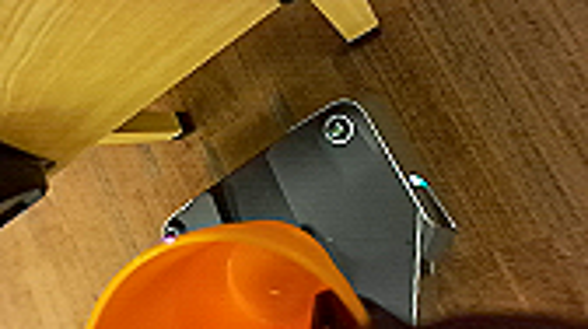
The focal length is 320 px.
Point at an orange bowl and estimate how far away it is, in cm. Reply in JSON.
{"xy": [229, 281], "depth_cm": 16.7}
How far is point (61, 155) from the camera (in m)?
0.320
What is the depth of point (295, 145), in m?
0.622
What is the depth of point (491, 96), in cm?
70.6
